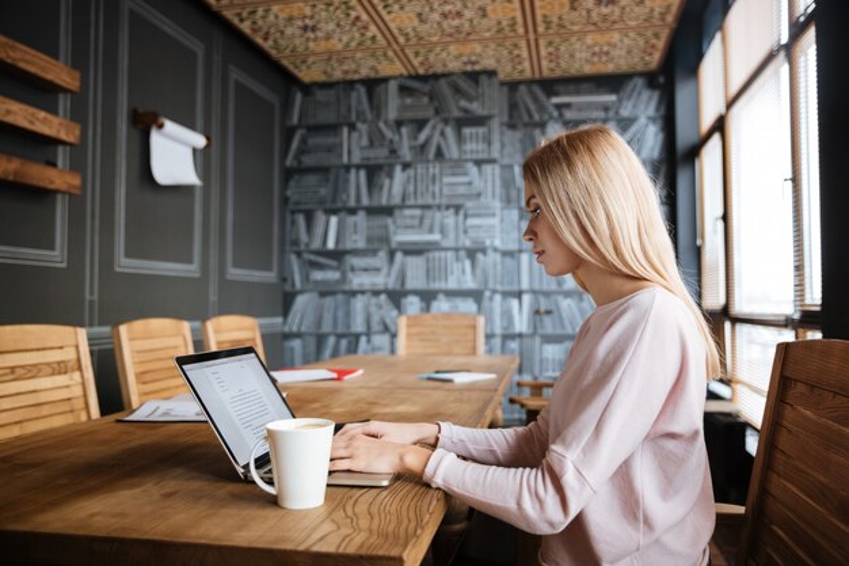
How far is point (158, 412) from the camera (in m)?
1.481
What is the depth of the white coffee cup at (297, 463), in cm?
78.5
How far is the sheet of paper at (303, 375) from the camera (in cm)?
214.3
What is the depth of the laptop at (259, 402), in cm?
101.1
